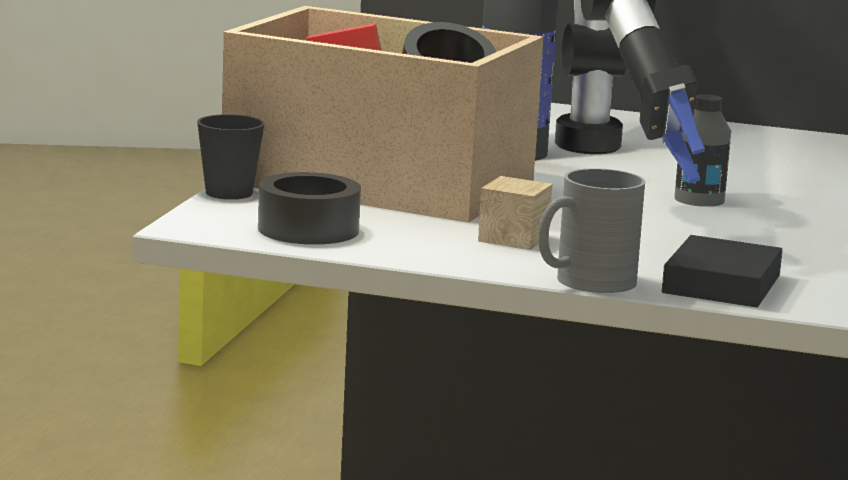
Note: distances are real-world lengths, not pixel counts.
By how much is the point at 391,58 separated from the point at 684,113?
32.2cm

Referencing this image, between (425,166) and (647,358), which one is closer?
(425,166)

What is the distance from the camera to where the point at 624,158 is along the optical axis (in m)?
2.537

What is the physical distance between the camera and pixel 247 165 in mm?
2262

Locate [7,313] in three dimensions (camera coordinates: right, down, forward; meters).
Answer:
(-0.761, 0.134, 3.822)

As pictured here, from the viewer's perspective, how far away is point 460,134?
2.208 metres

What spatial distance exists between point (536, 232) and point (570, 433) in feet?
2.728

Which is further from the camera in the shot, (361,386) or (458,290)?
(361,386)

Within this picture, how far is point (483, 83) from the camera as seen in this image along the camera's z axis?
2206mm

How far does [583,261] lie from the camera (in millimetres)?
2013

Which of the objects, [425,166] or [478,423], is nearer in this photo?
[425,166]

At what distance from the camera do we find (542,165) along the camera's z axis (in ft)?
8.148

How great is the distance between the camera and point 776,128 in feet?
8.972

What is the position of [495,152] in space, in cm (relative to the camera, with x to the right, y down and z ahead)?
(7.8, -9.5, 227.3)

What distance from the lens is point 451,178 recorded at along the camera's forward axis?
2.225 m

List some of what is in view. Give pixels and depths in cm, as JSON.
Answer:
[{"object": "mug", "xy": [597, 230], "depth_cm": 200.0}, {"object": "cup", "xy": [230, 154], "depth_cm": 224.8}]

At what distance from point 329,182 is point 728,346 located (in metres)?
0.848

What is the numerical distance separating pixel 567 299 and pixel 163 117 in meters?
3.126
